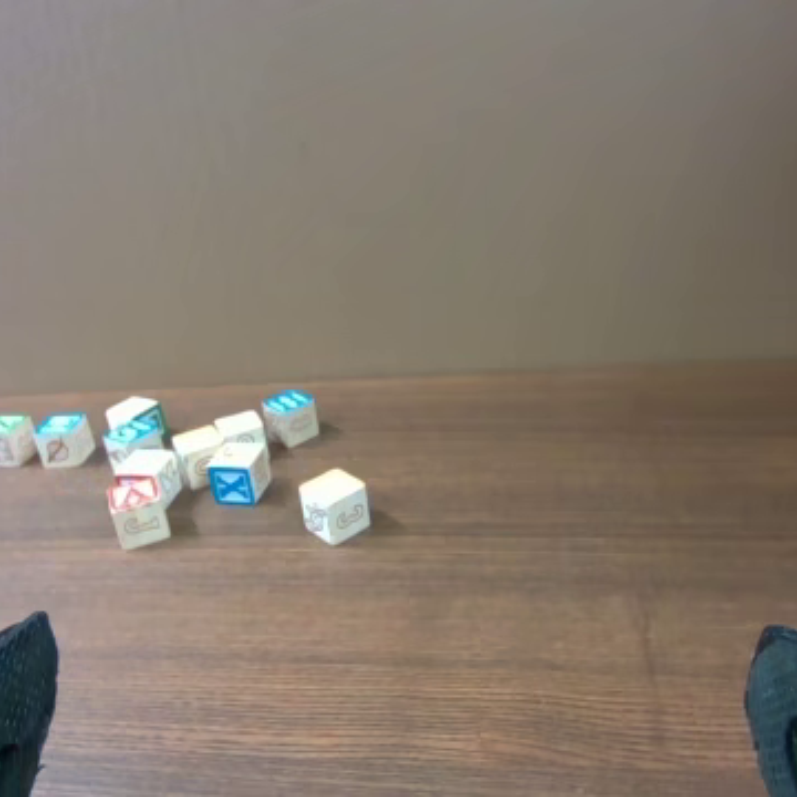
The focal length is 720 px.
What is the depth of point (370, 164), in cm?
56.0
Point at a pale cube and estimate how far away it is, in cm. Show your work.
Location: (63, 432)
Endpoints: (36, 443), (91, 438)
Size in pixels = sqrt((91 - 36)^2 + (443 - 438)^2) = 55 px
Physical size ≈ 3.8 cm
Distance from the camera = focal length * physical size / size in pixels = 720 * 3.8 / 55 = 49.7 cm
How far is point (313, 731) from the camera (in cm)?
30.3
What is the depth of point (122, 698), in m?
0.329
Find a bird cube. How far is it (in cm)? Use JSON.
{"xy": [7, 432], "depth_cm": 53.9}
